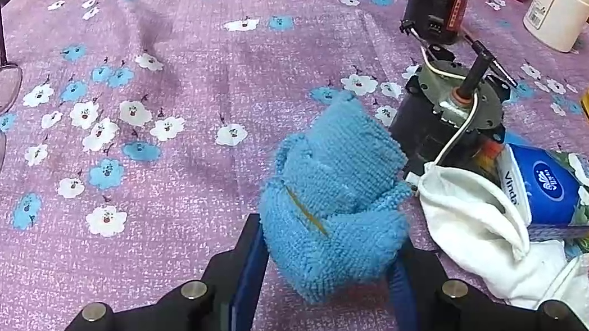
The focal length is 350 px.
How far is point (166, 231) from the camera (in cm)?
15.0
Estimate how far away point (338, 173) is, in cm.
9.5
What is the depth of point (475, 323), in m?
0.062
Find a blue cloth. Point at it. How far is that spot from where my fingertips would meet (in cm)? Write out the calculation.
Where the fingertips would meet: at (324, 222), depth ≈ 13.1 cm
Blue cloth: at (335, 199), depth ≈ 9.4 cm
Ahead = object depth - fingertip depth = 9.4 - 13.1 = -3.7 cm
Right of the fingertips ≈ 0.3 cm
Down from the fingertips ≈ -1.6 cm
Total distance = √(ahead² + right² + down²) = √((-3.7)² + 0.3² + (-1.6)²) = 4.0 cm
